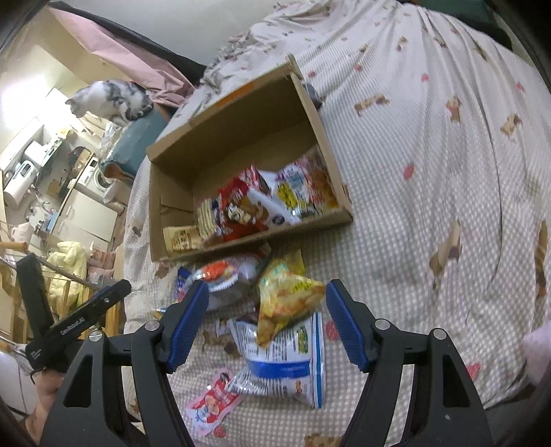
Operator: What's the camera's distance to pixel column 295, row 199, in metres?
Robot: 0.256
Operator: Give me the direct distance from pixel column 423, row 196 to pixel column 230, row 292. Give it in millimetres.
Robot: 247
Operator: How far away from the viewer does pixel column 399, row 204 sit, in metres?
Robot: 0.211
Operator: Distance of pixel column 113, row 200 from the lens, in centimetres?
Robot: 89.7
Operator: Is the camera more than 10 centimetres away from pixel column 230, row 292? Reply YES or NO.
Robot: YES
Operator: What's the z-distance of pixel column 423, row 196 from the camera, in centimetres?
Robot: 19.0
